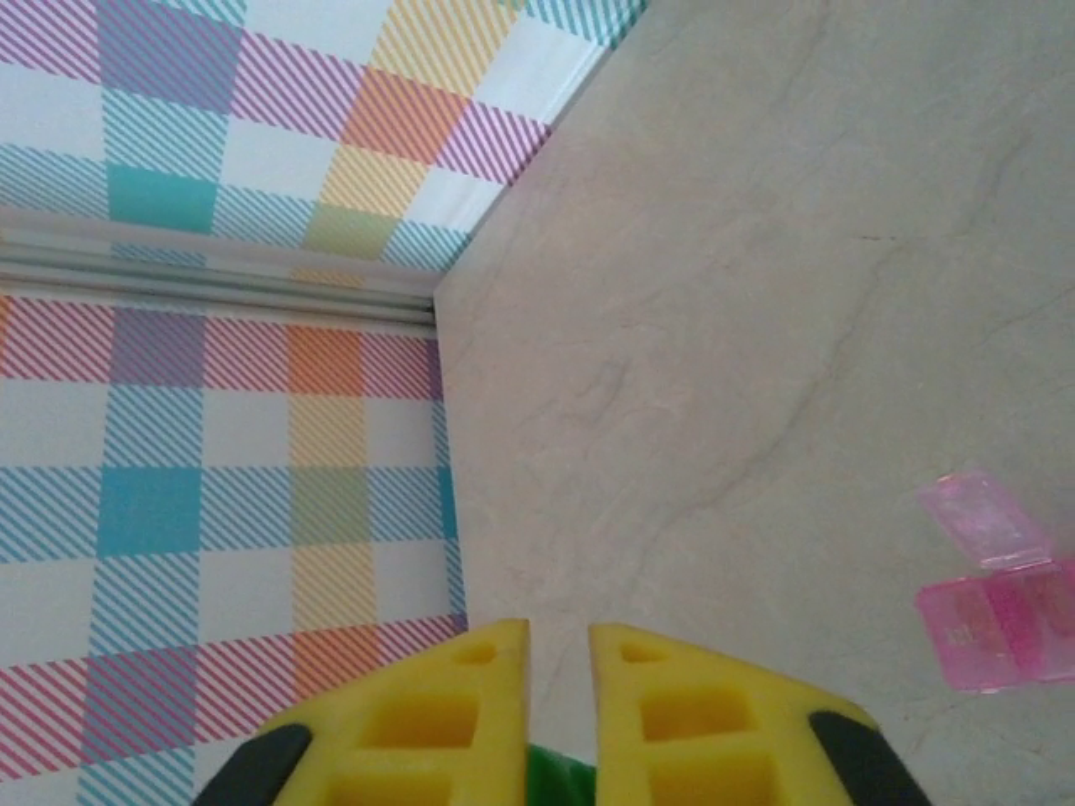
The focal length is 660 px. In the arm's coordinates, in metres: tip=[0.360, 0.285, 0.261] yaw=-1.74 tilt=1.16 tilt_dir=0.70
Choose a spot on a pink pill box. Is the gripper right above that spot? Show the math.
Pink pill box: pixel (1001, 628)
Spot straight below the gripper: right of the picture
Error right in the picture ≈ -0.053 m
Error up in the picture ≈ -0.023 m
Picture right, in the arm's axes = (cos(yaw), sin(yaw)) = (cos(-1.74), sin(-1.74)) = (-0.168, -0.986)
Picture up, in the arm's axes = (-sin(yaw), cos(yaw)) = (0.986, -0.168)
Move = error right × picture right + error up × picture up = -0.053 × (-0.168, -0.986) + (-0.023) × (0.986, -0.168) = (-0.014, 0.056) m
New position = tip + move = (0.360, 0.285) + (-0.014, 0.056) = (0.346, 0.341) m
Distance to move = √((-0.014)² + 0.056²) = 0.058 m
Lined up (within 0.02 m)? 0.058 ≥ 0.02, so no
